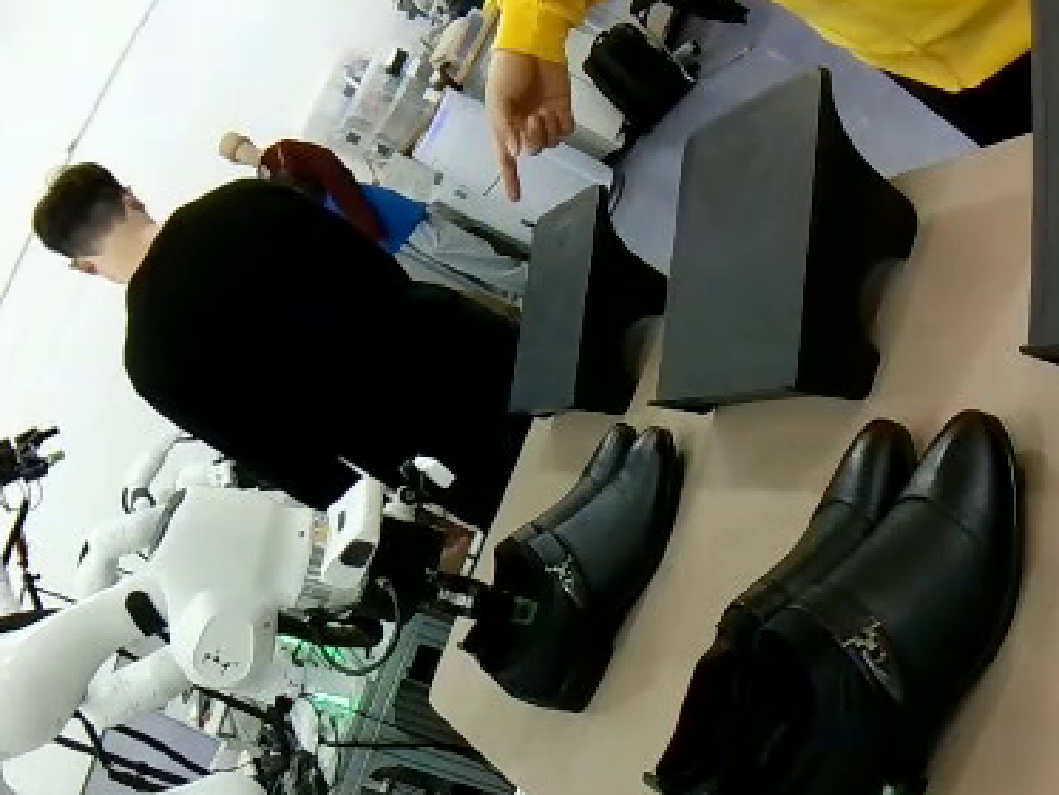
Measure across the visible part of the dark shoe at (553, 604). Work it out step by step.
Physical size ~ 25.0 cm
Endpoints: (511, 692), (633, 442)
Size in pixels = sqrt((633 - 511)**2 + (692 - 442)**2) = 278 px
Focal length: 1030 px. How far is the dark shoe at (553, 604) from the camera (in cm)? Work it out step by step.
Distance = focal length * physical size / size in pixels = 1030 * 25.0 / 278 = 92.6 cm
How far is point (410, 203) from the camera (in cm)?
475.8
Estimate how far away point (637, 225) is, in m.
3.752
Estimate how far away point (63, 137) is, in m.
4.865
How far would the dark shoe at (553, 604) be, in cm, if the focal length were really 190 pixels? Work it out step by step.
Distance = focal length * physical size / size in pixels = 190 * 25.0 / 278 = 17.1 cm
